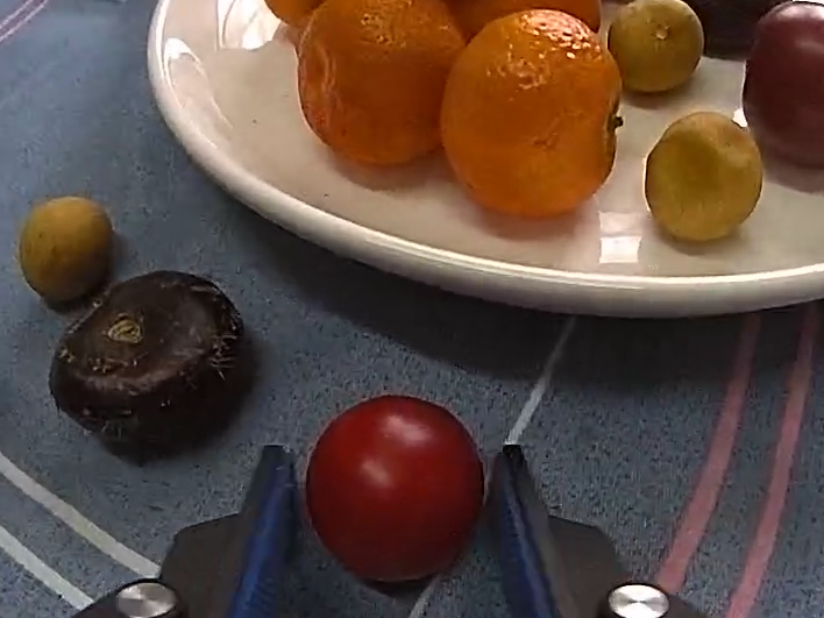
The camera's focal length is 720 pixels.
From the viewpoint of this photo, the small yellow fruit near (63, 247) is 162 mm away.
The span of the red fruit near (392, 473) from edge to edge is 29 mm.
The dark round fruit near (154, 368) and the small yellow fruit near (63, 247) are 51 mm apart.
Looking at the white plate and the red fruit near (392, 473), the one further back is the white plate.
